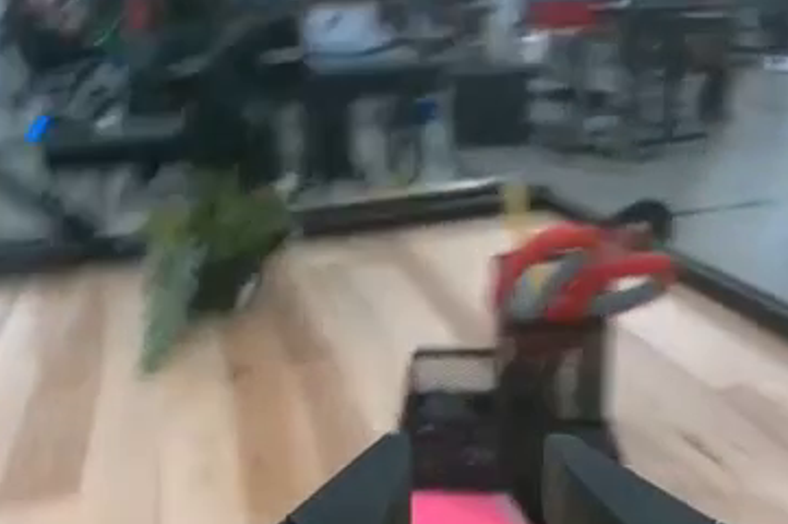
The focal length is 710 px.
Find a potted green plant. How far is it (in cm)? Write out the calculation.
Location: (217, 234)
Opposite edges: (151, 215), (236, 309)
Span in pixels = sqrt((236 - 151)**2 + (309 - 215)**2) = 127 px
True span ~ 10.4 cm
Distance from the camera = focal length * true span / span in pixels = 710 * 10.4 / 127 = 58.1 cm
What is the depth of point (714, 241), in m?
3.33
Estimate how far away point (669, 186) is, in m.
3.98
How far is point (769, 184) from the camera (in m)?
3.90
